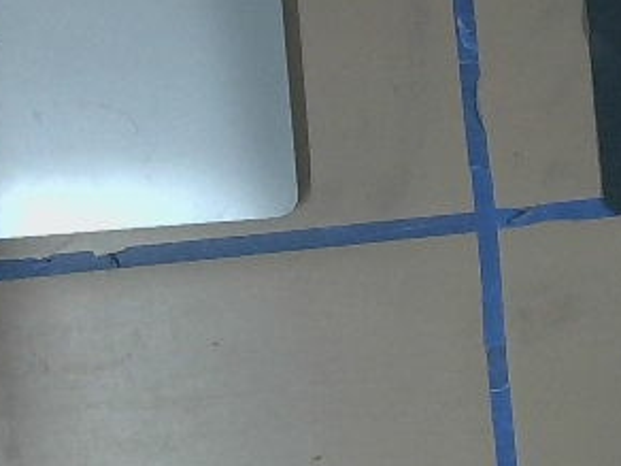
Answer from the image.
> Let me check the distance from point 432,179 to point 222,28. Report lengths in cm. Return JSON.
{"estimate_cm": 12}
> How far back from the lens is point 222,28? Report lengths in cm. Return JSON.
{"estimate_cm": 47}
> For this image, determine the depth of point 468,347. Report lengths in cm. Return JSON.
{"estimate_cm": 48}
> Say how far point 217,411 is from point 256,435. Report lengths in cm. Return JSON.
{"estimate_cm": 2}
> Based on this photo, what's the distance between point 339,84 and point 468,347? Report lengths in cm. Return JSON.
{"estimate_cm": 14}
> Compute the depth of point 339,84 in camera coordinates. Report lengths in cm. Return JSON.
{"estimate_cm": 47}
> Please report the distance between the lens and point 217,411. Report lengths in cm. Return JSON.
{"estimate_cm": 50}
